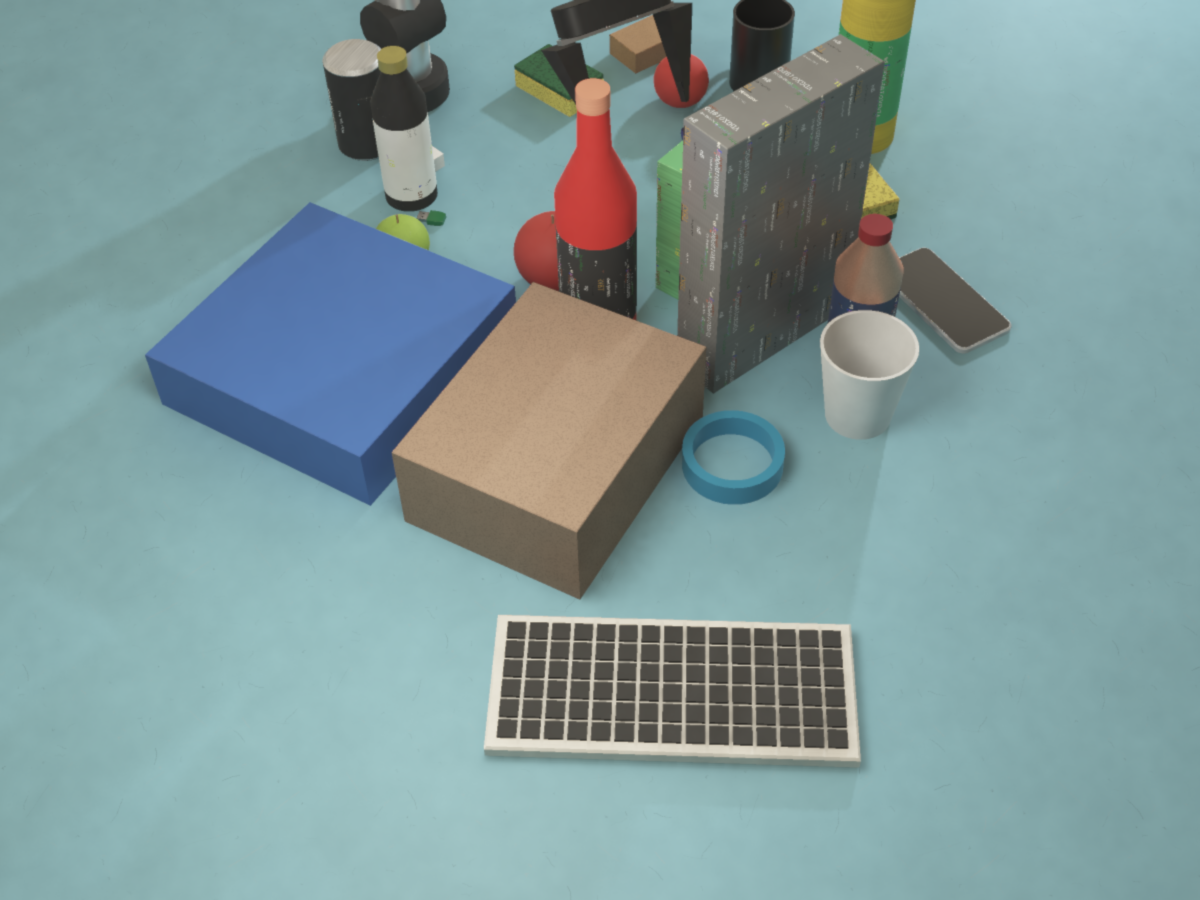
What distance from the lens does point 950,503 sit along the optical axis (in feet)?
4.574

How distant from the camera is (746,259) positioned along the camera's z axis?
4.524ft

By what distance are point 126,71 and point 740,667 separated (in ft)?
3.622

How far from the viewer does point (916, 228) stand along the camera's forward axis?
5.372 feet

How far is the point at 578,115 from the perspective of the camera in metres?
1.325

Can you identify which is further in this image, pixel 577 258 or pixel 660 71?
pixel 660 71

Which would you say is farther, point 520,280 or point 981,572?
point 520,280

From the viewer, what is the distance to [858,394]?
1385mm

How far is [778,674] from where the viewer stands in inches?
49.60

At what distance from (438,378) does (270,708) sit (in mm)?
344

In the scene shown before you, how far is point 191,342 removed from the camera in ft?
4.740

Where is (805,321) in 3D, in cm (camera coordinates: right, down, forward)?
(20.5, -12.8, 152.0)

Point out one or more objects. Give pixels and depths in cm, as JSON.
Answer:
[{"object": "can", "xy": [353, 95], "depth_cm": 165.4}, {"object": "keyboard", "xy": [673, 691], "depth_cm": 125.1}]

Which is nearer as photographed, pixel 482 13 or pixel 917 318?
pixel 917 318

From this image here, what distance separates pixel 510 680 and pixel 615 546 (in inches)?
6.79

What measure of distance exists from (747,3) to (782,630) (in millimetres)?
817

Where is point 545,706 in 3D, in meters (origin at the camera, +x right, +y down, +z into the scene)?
(-0.045, 0.210, 1.248)

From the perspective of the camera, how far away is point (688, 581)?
134.3cm
